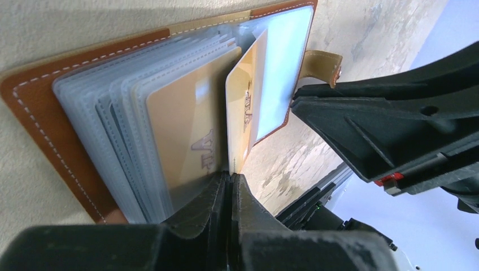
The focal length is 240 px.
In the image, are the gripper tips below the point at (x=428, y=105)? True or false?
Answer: true
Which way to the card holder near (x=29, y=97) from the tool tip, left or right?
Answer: left
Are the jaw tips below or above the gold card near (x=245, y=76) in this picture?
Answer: below
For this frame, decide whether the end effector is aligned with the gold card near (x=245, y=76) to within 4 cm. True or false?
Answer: false
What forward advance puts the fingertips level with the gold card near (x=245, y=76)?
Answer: about 2 cm
